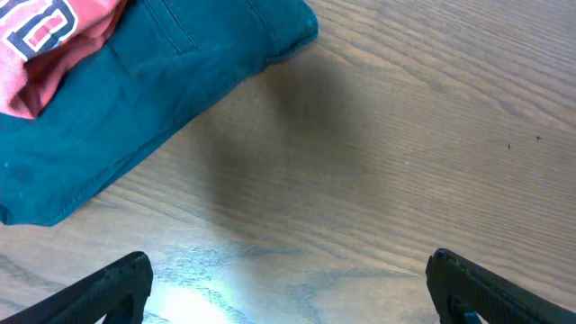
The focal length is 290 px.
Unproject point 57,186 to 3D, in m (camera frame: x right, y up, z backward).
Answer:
(-0.149, -0.016, -0.185)

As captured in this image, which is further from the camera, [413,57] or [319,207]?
[413,57]

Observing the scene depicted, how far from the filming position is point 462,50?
310mm

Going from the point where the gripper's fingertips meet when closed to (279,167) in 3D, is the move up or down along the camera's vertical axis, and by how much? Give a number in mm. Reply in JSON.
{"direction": "up", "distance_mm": 29}

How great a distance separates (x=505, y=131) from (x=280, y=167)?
0.24 metres

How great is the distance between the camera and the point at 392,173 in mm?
270

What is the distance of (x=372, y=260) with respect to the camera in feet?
0.82

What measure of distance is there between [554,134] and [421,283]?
220 millimetres

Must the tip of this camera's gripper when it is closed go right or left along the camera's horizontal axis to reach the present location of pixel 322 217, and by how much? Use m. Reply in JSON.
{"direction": "right", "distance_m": 0.029}

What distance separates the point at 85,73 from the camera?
18.4cm

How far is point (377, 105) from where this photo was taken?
0.921ft

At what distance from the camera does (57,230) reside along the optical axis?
0.22 metres

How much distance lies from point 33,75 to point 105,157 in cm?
5.9

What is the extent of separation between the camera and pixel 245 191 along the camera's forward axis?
0.25 metres

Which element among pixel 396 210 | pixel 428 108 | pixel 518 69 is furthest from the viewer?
pixel 518 69

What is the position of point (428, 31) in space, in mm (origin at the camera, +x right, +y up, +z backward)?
(147, 140, -308)

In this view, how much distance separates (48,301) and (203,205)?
0.582 ft

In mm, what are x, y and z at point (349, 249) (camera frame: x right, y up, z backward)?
(51, -75, -250)

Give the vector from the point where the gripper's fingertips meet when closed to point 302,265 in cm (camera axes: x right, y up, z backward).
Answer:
(1.1, -5.2, -14.6)

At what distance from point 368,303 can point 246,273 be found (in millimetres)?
106

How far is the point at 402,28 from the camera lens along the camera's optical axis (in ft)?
0.99

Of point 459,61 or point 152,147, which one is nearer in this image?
point 152,147

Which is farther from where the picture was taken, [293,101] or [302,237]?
[293,101]

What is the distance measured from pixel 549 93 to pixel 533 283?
0.20 m

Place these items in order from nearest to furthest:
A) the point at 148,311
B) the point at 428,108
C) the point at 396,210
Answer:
the point at 148,311 < the point at 396,210 < the point at 428,108

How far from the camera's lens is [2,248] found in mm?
210

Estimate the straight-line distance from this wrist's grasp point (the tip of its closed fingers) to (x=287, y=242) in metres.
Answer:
0.15
